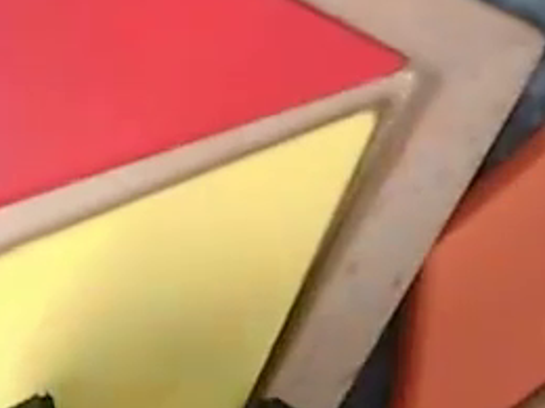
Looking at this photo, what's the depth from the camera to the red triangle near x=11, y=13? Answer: 113 mm.
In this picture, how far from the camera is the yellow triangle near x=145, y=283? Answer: 121 mm.
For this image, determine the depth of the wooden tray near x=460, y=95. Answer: 122 mm.
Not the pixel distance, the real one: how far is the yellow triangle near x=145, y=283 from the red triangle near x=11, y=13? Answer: 38 mm.
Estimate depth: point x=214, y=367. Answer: 124 mm.
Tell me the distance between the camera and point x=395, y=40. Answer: 120 mm.
